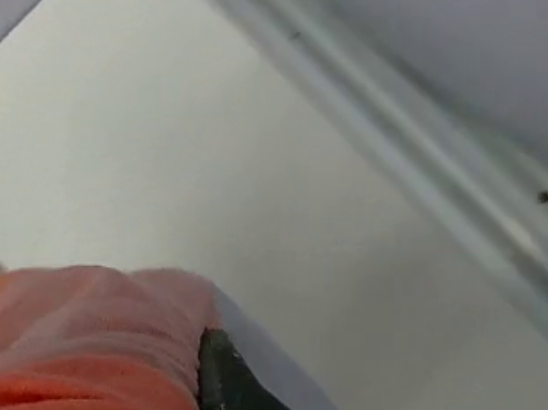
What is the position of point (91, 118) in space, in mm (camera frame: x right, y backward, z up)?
(-124, -472, 59)

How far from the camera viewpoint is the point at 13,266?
0.459 meters

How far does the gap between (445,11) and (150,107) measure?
199mm

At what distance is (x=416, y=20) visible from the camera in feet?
1.284

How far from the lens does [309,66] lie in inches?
18.05

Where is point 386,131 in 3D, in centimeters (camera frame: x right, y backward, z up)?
(6.7, -43.9, 4.4)

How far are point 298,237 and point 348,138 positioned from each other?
67 mm

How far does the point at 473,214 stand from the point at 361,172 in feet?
0.223

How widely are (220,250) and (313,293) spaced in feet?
0.206

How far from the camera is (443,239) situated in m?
0.411

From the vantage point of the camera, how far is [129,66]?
1.555ft

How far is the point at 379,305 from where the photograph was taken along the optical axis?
16.08 inches

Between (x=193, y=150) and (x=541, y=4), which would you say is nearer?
(x=541, y=4)

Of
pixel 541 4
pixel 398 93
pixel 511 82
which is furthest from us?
pixel 398 93

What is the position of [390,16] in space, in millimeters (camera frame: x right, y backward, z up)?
(65, -420, 108)

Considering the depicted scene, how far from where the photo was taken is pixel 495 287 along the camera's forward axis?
0.400 m

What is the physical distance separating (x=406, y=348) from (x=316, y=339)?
50 millimetres

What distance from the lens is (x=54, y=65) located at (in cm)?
48.7

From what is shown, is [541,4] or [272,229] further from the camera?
[272,229]

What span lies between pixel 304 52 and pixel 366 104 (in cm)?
5.5

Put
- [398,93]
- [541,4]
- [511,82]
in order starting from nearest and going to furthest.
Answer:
1. [541,4]
2. [511,82]
3. [398,93]

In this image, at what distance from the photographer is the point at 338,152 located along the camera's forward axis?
17.00 inches

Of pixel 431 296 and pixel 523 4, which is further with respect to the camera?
pixel 431 296
